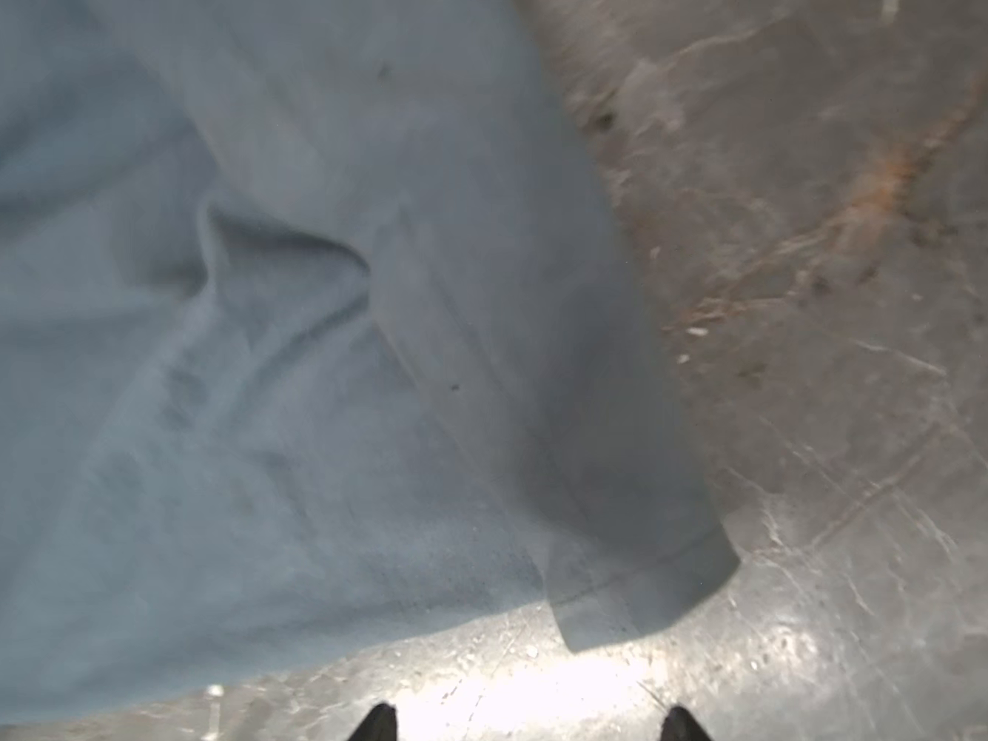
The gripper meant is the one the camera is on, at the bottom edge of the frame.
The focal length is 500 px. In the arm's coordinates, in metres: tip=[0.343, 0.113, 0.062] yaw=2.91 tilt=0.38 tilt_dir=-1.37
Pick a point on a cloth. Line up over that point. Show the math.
Cloth: at (263, 404)
Going straight down, the gripper lands at: (555, 610)
Gap right in the picture ≈ -0.087 m
Gap up in the picture ≈ 0.054 m
Picture right, in the arm's axes = (cos(yaw), sin(yaw)) = (cos(2.91), sin(2.91)) = (-0.973, 0.230)
Picture up, in the arm's axes = (-sin(yaw), cos(yaw)) = (-0.230, -0.973)
Move = gap right × picture right + gap up × picture up = -0.087 × (-0.973, 0.230) + 0.054 × (-0.230, -0.973) = (0.072, -0.073) m
Target = tip + move = (0.343, 0.113) + (0.072, -0.073) = (0.415, 0.040) m
Distance to move = √(0.072² + (-0.073)²) = 0.103 m
Lined up already (within 0.02 m)? 0.103 ≥ 0.02, so no
